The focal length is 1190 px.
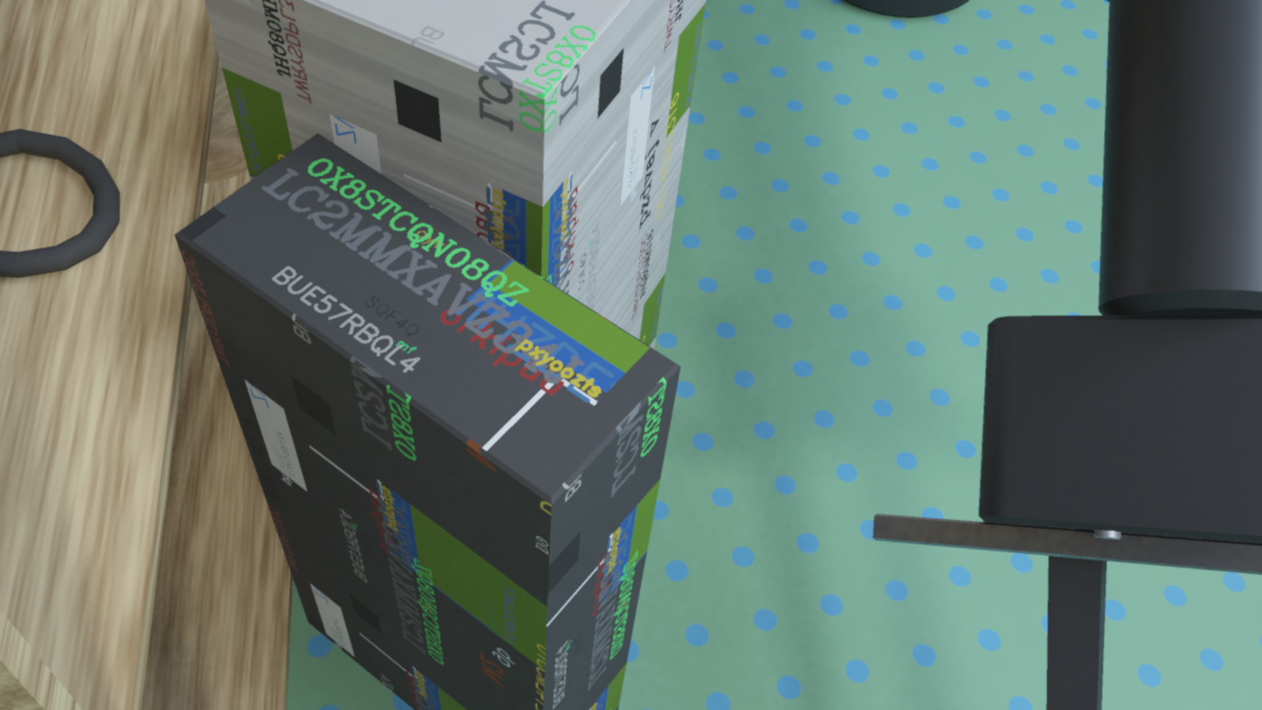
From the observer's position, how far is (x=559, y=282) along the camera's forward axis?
0.855ft

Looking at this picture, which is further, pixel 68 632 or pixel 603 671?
pixel 603 671

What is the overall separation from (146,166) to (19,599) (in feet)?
0.36

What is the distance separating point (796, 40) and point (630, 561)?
36.1 centimetres

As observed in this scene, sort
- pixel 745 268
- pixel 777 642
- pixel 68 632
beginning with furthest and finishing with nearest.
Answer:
pixel 745 268 → pixel 777 642 → pixel 68 632

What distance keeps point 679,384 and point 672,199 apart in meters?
0.13

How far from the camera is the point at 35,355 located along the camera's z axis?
245 millimetres

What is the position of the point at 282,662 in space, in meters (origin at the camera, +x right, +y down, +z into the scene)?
(-0.105, 0.093, 0.361)

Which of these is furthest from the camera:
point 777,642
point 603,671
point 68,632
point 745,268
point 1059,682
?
point 745,268

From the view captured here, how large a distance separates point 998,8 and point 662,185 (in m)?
0.36

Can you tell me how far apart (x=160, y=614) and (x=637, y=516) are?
7.50 inches

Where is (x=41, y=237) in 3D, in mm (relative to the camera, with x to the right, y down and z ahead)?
(-130, -26, 264)

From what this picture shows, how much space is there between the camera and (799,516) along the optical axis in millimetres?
410

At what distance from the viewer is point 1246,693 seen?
0.38 m

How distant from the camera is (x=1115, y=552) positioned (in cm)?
24.4

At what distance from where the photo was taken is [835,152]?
520 millimetres

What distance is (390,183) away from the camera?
24.1 cm

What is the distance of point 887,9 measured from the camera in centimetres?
57.3

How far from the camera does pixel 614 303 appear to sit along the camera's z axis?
31.0 centimetres

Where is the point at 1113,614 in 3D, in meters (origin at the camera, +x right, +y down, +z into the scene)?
(0.161, 0.086, 0.397)

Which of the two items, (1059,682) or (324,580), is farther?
(324,580)

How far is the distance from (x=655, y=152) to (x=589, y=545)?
0.335 feet

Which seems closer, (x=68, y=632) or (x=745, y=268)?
(x=68, y=632)
